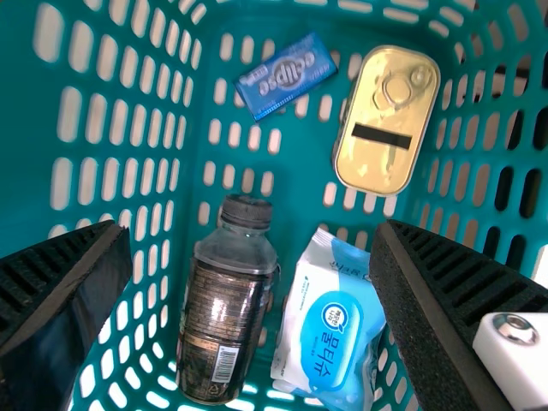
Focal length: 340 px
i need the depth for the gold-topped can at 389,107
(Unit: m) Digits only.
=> 0.235
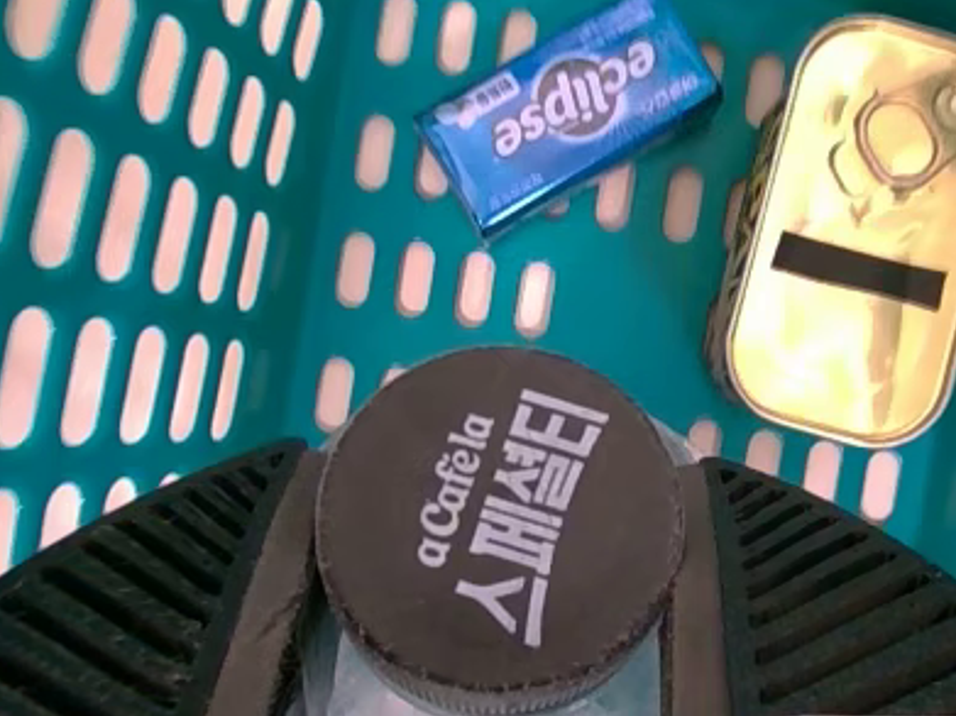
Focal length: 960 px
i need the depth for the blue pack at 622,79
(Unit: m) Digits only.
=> 0.255
